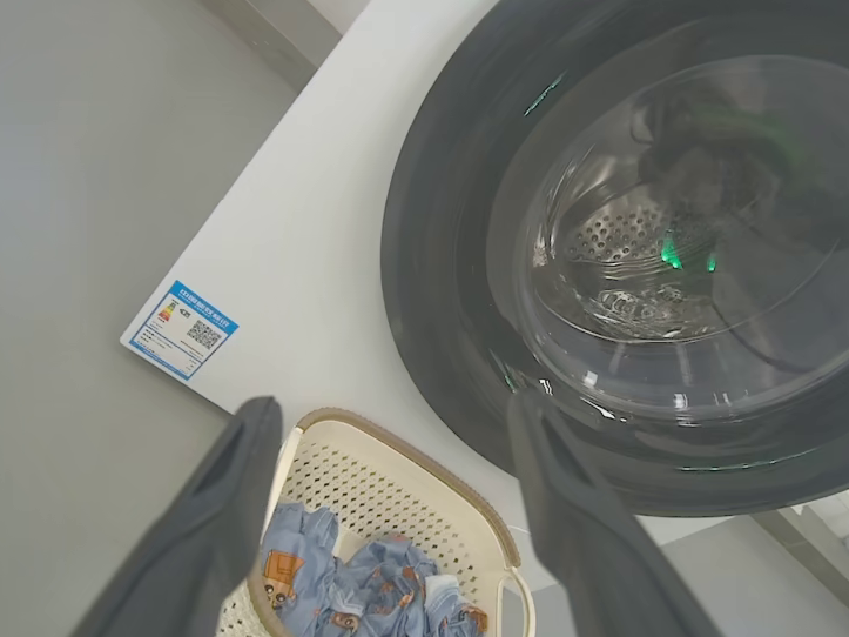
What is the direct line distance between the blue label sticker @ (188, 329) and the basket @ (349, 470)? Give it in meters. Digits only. 0.203
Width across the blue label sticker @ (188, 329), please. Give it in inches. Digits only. 2.4
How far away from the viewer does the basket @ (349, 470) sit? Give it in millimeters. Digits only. 568
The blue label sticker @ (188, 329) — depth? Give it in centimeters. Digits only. 49.9
